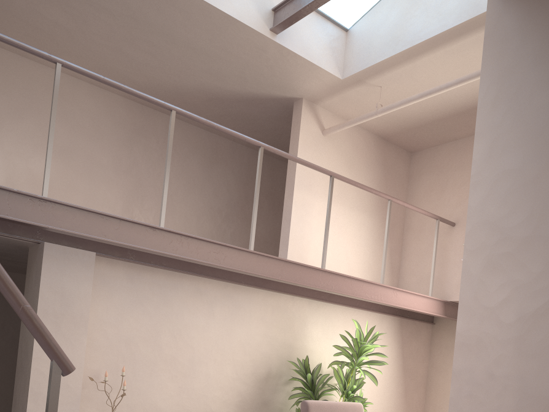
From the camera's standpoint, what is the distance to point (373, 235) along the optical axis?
23.6 feet

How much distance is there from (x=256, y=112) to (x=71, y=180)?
2.31m

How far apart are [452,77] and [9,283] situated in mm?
5157

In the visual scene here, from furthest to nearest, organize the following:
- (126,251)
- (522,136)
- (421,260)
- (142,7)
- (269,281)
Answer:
(421,260)
(269,281)
(142,7)
(126,251)
(522,136)

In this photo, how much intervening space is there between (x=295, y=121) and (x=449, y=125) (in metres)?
1.83

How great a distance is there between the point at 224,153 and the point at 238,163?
25 cm

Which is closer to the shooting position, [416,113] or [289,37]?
[289,37]

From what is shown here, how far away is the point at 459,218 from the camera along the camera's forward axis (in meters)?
6.92

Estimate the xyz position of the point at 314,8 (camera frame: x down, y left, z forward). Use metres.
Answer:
(-1.63, -0.35, 5.40)

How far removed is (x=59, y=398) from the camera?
4.30 metres

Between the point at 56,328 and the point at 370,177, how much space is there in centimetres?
433

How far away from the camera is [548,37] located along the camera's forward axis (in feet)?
4.44

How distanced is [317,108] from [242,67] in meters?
1.02

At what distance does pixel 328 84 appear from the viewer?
6431mm

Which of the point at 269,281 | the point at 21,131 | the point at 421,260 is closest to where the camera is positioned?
the point at 269,281

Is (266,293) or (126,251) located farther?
(266,293)

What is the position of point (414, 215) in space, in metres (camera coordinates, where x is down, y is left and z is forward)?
(0.11, -1.84, 7.51)

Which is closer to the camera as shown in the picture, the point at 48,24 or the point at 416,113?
the point at 48,24

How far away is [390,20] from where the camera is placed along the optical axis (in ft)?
19.4

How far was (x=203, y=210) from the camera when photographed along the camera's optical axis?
775cm

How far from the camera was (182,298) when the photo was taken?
17.5 feet

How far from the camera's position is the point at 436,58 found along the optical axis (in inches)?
225

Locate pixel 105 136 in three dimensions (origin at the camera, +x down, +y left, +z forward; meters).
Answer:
(-0.77, 1.98, 7.12)
